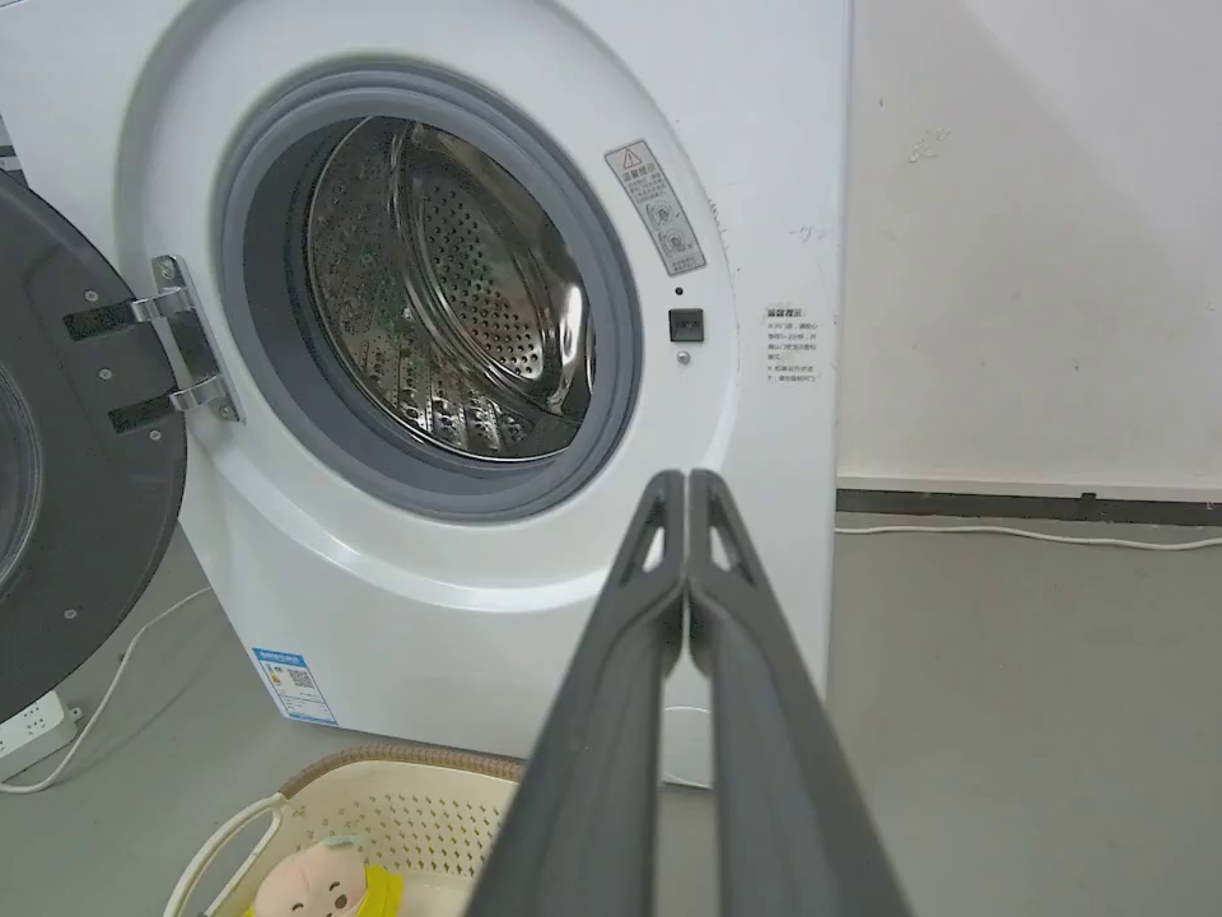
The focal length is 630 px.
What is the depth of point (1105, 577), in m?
0.84
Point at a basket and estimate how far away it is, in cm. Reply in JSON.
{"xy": [418, 797], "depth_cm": 52.8}
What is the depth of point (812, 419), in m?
0.39
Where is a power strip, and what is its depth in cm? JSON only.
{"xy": [28, 743], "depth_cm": 72.2}
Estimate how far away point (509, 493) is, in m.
0.50
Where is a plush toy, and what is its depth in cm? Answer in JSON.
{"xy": [322, 883], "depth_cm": 43.0}
